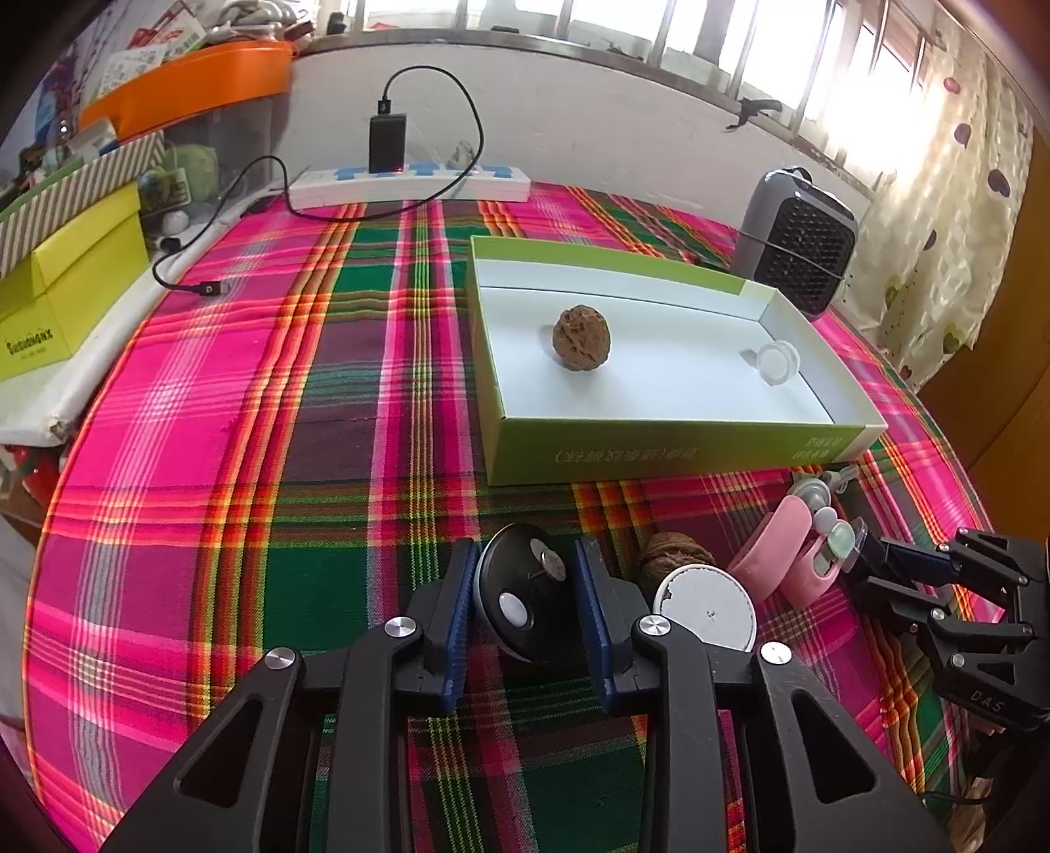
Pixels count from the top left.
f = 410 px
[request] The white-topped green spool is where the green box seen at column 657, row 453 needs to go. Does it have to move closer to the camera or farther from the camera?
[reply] closer
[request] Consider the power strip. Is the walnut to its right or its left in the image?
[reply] right
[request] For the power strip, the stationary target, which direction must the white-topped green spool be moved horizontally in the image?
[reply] left
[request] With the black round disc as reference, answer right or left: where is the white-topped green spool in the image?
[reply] right
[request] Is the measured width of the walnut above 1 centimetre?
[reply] yes
